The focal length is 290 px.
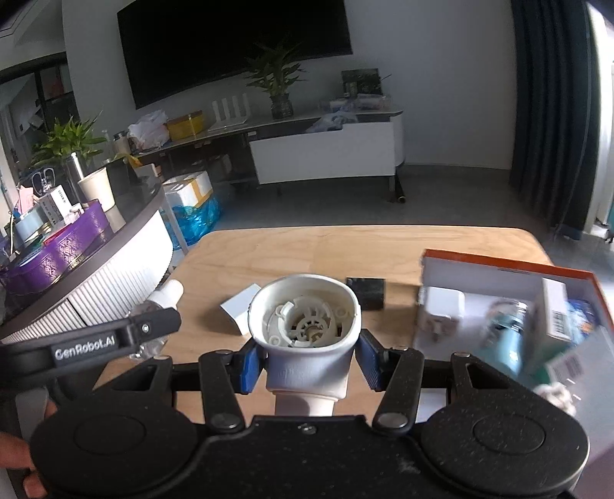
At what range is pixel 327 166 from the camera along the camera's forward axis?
113.9 centimetres

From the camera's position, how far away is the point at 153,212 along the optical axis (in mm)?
584

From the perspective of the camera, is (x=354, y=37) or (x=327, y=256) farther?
(x=354, y=37)

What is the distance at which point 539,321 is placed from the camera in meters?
0.191

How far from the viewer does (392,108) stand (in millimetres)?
1117

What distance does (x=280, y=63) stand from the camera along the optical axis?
106.8cm

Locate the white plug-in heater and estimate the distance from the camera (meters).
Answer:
(305, 334), 0.125 meters

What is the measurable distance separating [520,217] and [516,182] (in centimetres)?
27.8

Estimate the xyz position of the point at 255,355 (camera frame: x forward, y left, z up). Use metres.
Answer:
(0.112, 0.022, -0.035)

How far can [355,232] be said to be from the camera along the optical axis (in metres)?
0.432

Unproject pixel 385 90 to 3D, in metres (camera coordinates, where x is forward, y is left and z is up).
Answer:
(1.245, -0.396, 0.932)

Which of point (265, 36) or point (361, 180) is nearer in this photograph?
point (265, 36)

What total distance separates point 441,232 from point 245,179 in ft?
3.887

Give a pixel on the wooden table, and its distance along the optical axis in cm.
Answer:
(307,249), 41.7 cm

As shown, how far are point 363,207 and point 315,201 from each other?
0.256 metres

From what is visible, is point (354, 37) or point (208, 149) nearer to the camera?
point (354, 37)

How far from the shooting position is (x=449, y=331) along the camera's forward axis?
245 millimetres

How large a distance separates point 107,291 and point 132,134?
3.819 ft

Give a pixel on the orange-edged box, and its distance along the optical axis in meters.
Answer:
(510,268), 0.257 meters

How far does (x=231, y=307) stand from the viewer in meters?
0.305
